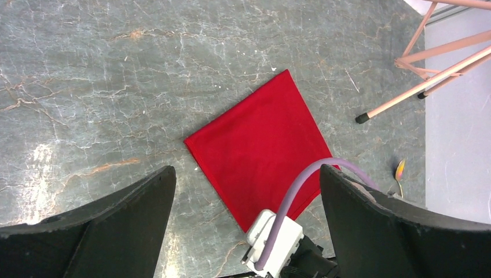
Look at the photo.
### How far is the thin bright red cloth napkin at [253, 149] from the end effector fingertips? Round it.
27 cm

